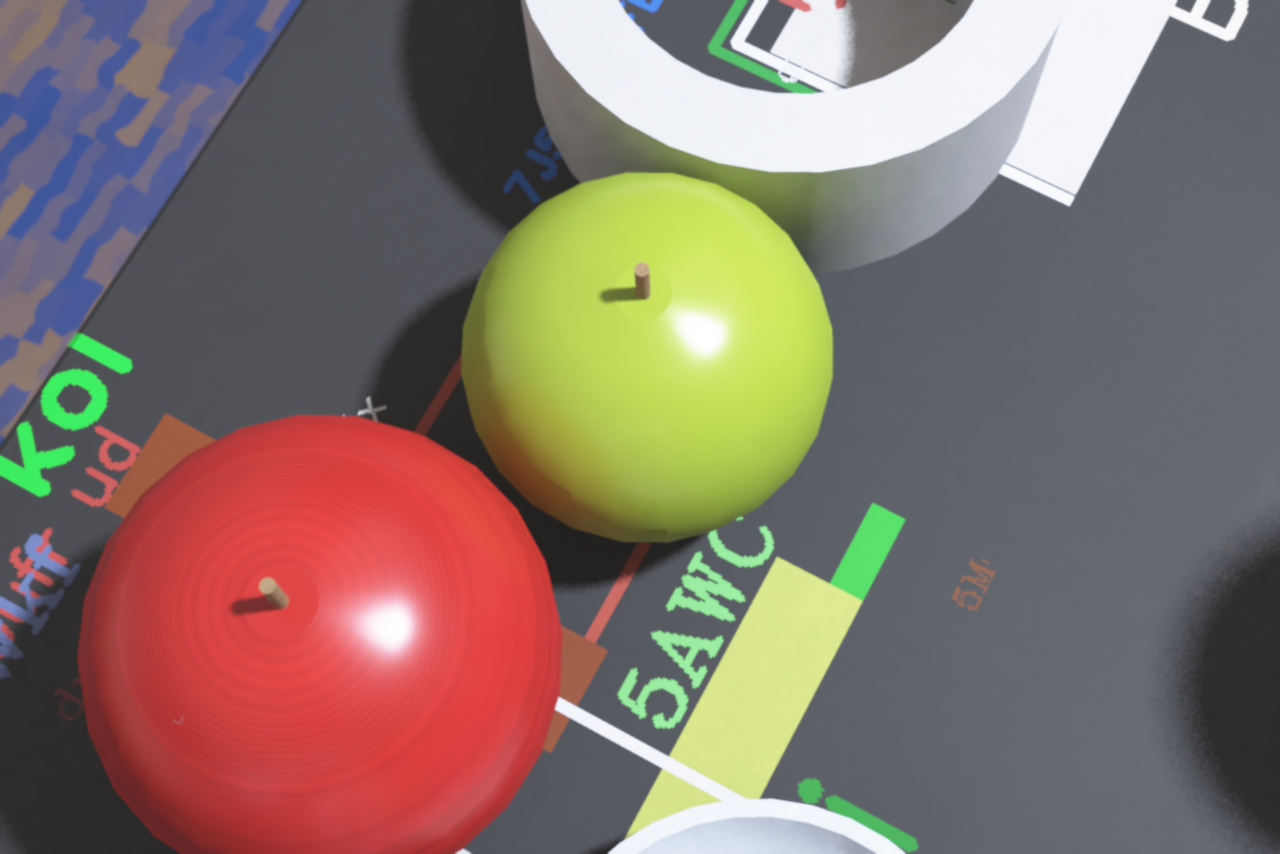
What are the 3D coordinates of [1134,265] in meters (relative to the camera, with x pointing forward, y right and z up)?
(0.394, 0.100, 0.033)

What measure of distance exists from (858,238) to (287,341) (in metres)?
0.117

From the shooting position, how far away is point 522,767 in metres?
0.323

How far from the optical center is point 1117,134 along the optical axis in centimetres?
40.4

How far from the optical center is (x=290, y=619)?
29.8 centimetres

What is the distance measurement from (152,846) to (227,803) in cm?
7.0

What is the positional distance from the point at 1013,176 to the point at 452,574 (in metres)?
0.161

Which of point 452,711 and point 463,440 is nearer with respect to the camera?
point 452,711

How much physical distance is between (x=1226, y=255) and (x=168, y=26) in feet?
3.923

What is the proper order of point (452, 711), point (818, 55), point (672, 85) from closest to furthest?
point (452, 711) → point (672, 85) → point (818, 55)

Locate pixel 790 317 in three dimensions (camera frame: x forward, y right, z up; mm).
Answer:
(335, 26, 19)

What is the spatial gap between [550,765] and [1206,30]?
0.676 feet

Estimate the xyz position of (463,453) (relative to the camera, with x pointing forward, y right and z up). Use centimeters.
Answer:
(38.5, -3.5, -0.5)

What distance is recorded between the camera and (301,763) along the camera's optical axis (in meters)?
0.297

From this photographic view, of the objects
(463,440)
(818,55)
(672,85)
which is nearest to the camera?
(672,85)

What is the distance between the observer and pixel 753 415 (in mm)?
331

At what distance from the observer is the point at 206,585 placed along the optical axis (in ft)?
0.989

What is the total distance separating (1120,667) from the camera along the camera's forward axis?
0.368 meters

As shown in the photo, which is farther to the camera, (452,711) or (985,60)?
(985,60)

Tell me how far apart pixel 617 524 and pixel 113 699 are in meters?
0.090

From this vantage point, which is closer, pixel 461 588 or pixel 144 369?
pixel 461 588

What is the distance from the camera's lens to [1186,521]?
377 mm

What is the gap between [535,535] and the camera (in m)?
0.379
